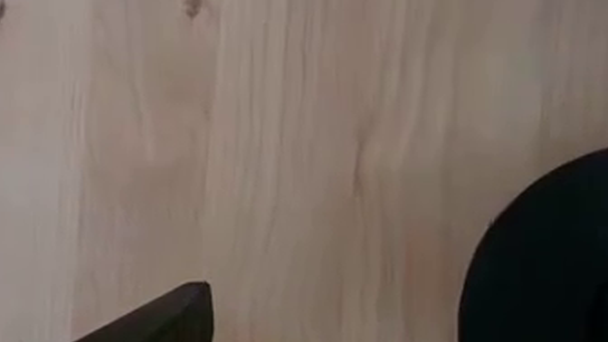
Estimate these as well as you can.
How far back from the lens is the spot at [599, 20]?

Approximately 5.2 in.

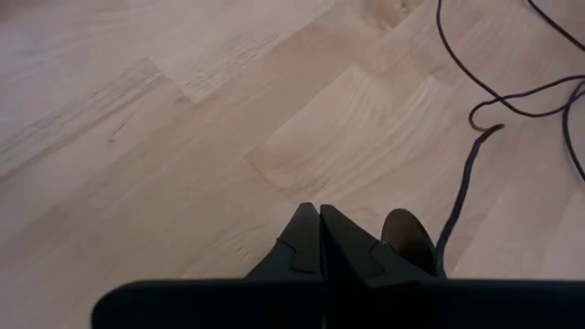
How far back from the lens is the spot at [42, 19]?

Approximately 6.7 in.

